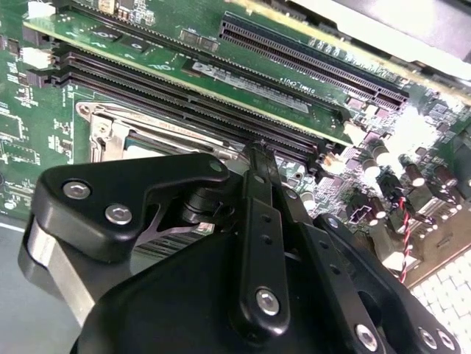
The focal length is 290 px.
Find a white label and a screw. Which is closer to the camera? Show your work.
White label: pixel (243, 84), depth: about 12.5 cm
Screw: pixel (77, 191), depth: about 7.4 cm
Compare the depths: 7.4 < 12.5
Answer: screw
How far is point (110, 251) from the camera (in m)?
0.071
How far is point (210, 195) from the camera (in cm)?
10.9
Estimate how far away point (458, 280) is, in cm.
14.7
